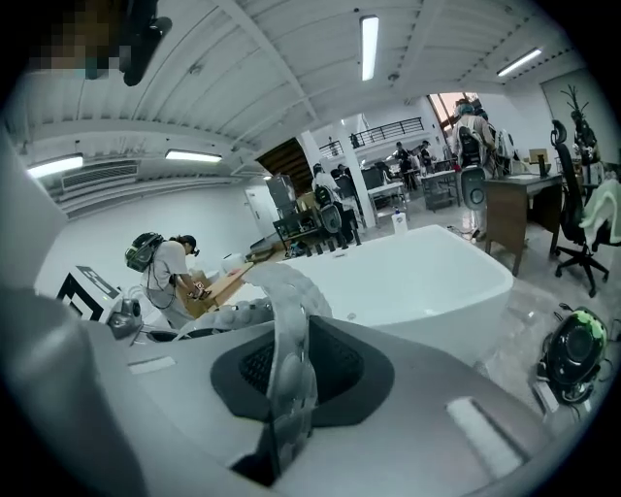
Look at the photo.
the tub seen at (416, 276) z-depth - 1.8 feet.
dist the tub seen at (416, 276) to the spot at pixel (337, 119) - 11.0 feet.
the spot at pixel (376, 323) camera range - 1.4 feet.
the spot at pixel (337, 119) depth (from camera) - 8.1 feet.
